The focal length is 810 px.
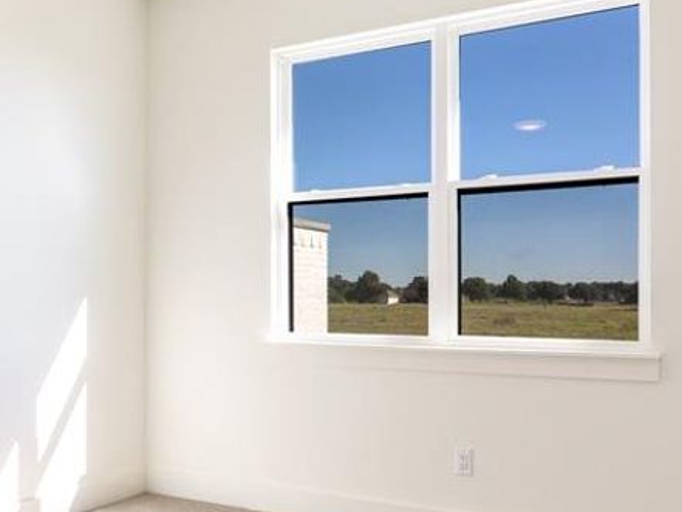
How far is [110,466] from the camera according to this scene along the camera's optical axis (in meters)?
4.27

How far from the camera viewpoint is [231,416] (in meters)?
4.28

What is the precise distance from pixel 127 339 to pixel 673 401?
2775mm

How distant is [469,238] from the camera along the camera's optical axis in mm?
3797

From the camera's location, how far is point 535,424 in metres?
3.49

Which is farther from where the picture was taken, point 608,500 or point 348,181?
point 348,181

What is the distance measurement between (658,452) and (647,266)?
75 cm

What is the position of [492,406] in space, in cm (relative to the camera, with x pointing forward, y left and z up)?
(359, -67, -67)

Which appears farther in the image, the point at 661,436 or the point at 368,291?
the point at 368,291

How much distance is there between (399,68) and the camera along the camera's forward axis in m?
4.06

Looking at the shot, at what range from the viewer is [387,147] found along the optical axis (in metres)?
4.07

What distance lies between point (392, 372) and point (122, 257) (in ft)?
5.41

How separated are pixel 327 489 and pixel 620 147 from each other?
2.10 metres

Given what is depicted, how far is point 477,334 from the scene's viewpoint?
375 centimetres

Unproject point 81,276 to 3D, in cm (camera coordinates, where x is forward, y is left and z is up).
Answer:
(412, 135, -11)

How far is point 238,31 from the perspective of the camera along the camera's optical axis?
4353 mm

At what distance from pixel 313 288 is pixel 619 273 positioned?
5.05 ft

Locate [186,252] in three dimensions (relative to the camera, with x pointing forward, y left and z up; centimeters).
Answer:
(446, 87, 1)

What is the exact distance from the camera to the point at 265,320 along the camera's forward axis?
13.8 ft

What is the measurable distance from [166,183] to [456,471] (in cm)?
223
